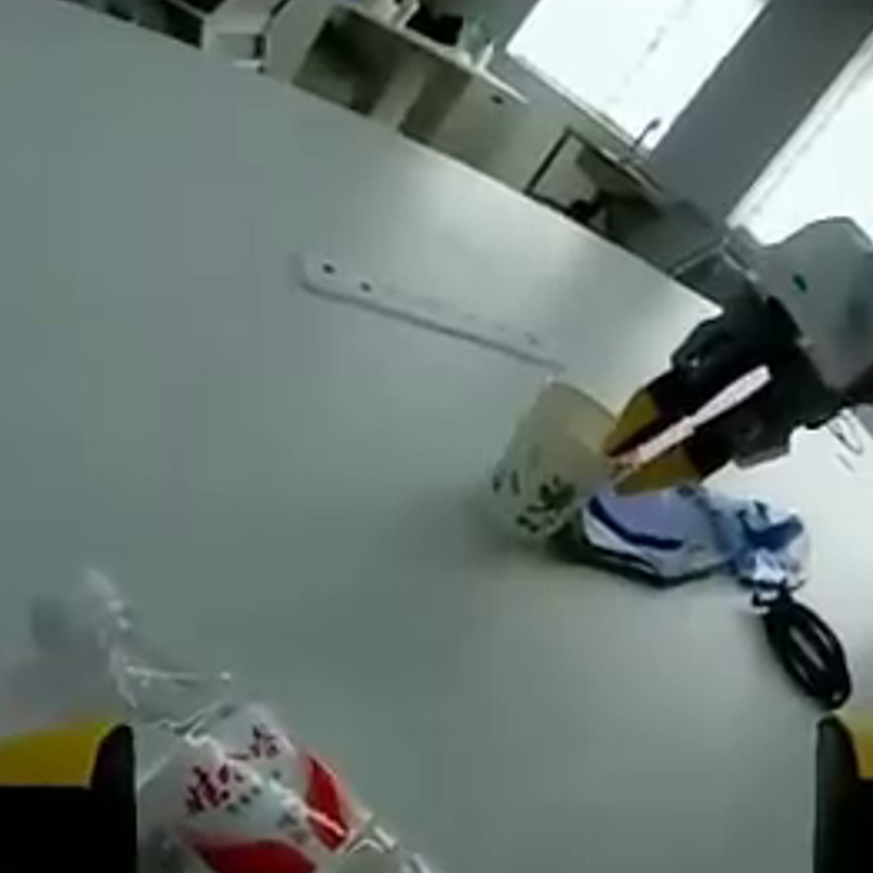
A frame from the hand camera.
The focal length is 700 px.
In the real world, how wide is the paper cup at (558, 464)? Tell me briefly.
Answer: Just about 5.7 cm.
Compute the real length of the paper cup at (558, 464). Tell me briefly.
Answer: close to 9.0 cm
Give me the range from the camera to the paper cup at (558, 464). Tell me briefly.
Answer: 38.5 cm.
